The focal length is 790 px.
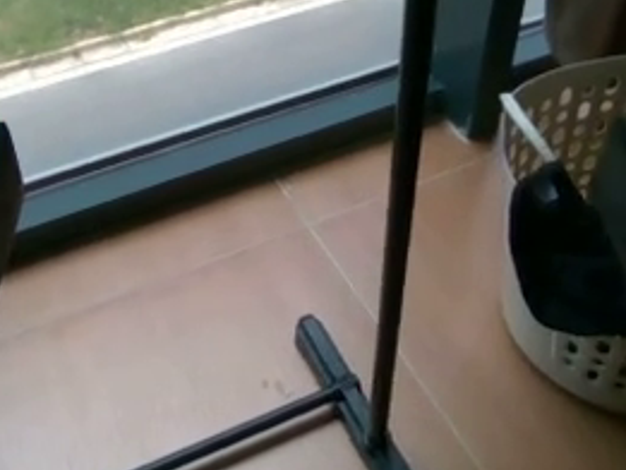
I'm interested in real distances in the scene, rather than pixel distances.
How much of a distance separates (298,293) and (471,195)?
13.85 inches

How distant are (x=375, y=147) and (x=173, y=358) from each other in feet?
1.741

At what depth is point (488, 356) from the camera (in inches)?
43.01

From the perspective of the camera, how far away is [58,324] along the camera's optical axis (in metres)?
1.085

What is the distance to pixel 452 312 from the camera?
3.727ft

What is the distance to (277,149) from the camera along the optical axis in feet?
4.346

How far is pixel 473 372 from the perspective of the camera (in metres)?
1.074

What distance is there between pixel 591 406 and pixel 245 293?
47.9 centimetres

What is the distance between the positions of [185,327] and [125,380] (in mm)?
112

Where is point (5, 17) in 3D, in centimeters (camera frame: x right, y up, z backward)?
(-47.9, 33.7, -117.1)

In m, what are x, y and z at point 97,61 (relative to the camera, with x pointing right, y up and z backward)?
(-0.357, 0.286, -1.257)

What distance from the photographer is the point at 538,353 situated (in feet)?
3.464

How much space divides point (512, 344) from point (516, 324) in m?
0.029

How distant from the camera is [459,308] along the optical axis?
114.4cm

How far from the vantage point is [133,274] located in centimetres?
115.0

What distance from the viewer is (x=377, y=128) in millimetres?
1403

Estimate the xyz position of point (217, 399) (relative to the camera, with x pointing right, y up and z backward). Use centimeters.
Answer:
(-12.7, -21.1, -102.3)
